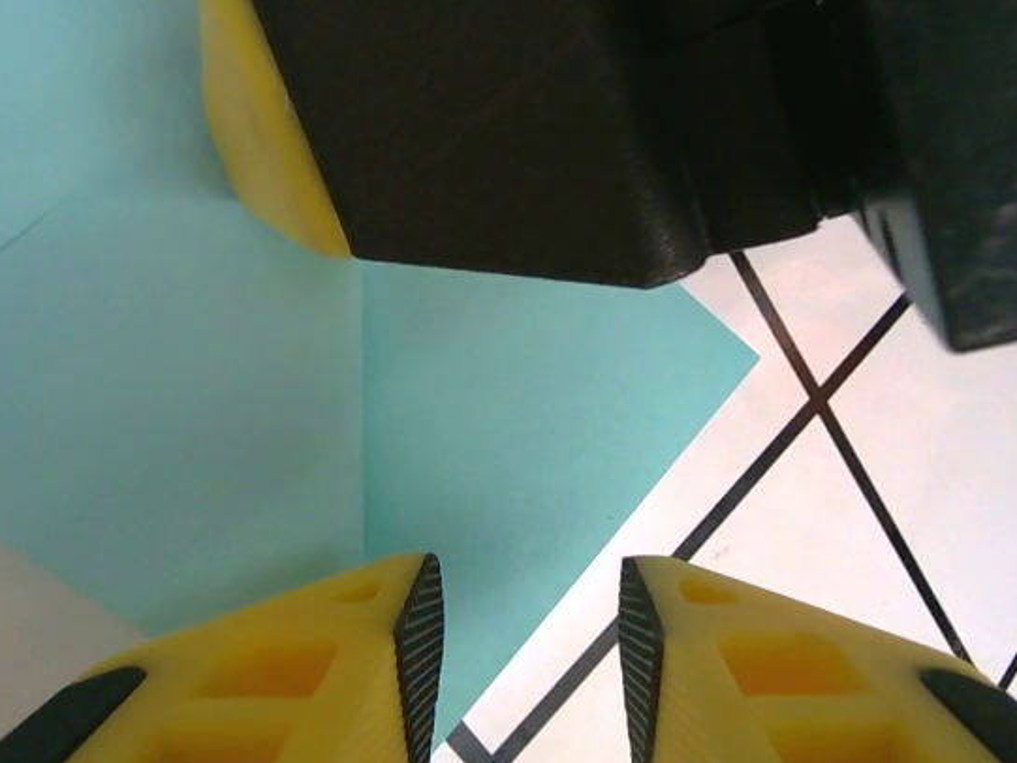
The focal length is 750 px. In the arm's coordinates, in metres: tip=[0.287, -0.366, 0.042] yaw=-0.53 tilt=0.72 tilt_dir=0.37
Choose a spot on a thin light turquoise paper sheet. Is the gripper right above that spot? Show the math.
Thin light turquoise paper sheet: at (155, 378)
Where the gripper would land: (435, 539)
Error right in the image ≈ -0.042 m
Error up in the image ≈ 0.026 m
Image right, in the arm's axes = (cos(yaw), sin(yaw)) = (cos(-0.53), sin(-0.53)) = (0.863, -0.506)
Image up, in the arm's axes = (-sin(yaw), cos(yaw)) = (0.506, 0.863)
Move = error right × image right + error up × image up = -0.042 × (0.863, -0.506) + 0.026 × (0.506, 0.863) = (-0.023, 0.044) m
Goal = tip + move = (0.287, -0.366) + (-0.023, 0.044) = (0.264, -0.322) m
Length of the move = √((-0.023)² + 0.044²) = 0.050 m
Lined up (within 0.02 m)? 0.050 ≥ 0.02, so no
